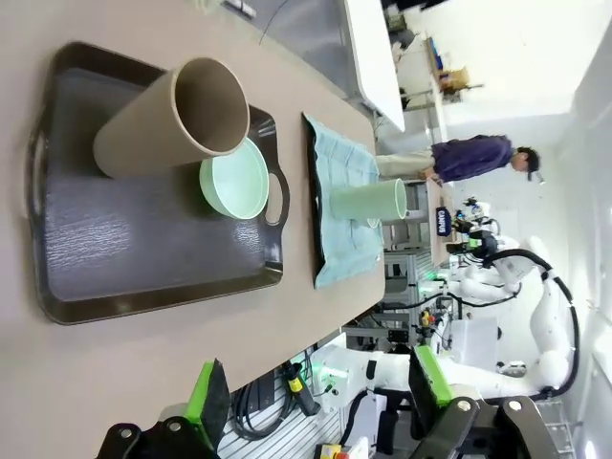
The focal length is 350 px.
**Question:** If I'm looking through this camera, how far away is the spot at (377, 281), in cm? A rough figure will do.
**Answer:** 107

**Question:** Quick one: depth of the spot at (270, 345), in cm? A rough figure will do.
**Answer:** 58

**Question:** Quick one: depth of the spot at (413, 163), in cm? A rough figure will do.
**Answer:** 242

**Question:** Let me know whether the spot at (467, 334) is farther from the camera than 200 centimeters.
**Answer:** Yes.

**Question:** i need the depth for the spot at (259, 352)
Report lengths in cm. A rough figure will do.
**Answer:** 55

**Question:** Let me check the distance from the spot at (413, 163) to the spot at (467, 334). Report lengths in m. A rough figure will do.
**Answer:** 1.35

